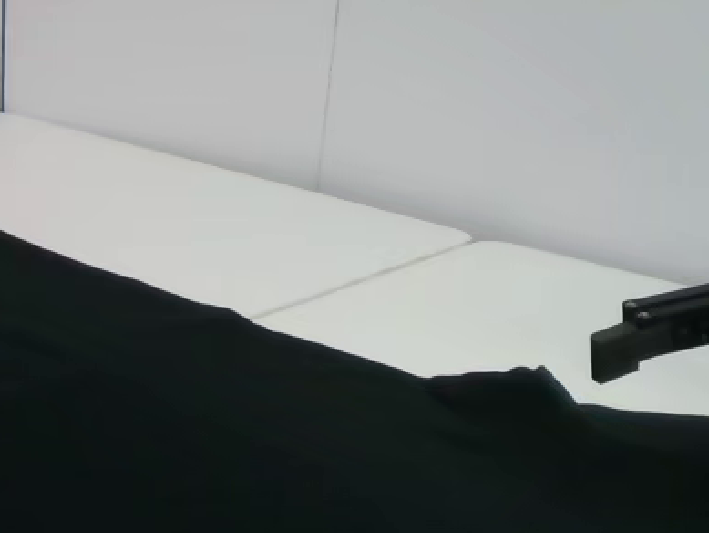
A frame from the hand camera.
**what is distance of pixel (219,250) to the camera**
The camera is separated from pixel (219,250) by 806 millimeters.

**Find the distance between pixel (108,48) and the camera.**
The z-distance from the camera to pixel (108,48) is 1116 millimeters.

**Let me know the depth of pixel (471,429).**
Along the camera's viewing axis, pixel (471,429) is 538 millimeters out.

